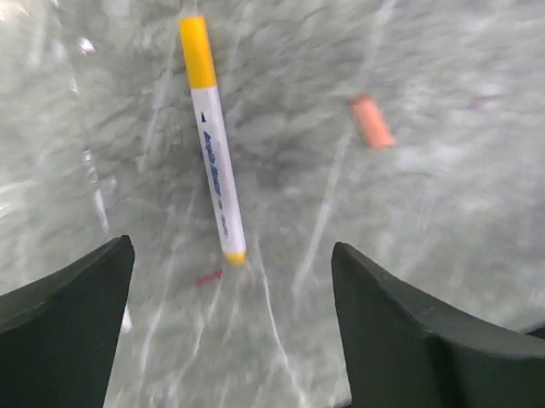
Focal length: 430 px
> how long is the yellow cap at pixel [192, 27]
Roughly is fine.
approx. 0.03 meters
